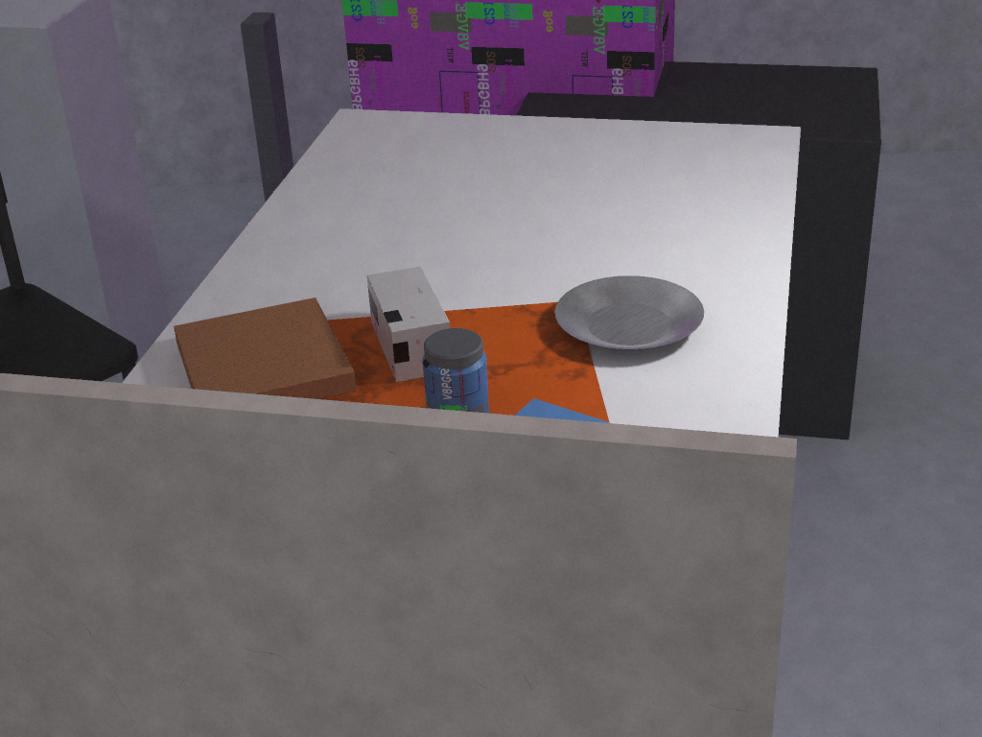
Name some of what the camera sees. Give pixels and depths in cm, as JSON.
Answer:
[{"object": "plate", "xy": [629, 312], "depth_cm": 168.2}, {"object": "jar", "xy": [455, 371], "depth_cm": 144.0}]

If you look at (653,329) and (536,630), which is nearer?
(536,630)

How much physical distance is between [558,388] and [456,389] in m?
0.153

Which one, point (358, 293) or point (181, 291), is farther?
point (181, 291)

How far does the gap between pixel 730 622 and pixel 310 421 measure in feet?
0.976

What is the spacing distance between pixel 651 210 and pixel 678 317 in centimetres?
30.7

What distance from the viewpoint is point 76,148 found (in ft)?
9.984

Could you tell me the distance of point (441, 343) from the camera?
4.777ft

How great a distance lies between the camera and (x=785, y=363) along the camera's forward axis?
116.82 inches

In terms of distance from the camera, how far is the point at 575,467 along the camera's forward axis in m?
0.871

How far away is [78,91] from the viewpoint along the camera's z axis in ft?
9.951

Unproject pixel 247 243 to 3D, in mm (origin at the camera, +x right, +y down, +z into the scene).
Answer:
(-324, -167, 1893)

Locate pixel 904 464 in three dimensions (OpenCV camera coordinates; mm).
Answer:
(861, 201, 2954)

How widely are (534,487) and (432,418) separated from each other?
77mm

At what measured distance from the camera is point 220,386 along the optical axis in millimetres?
1540

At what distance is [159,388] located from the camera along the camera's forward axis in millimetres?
930

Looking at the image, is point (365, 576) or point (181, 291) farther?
point (181, 291)

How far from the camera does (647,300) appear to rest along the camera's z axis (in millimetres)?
1698
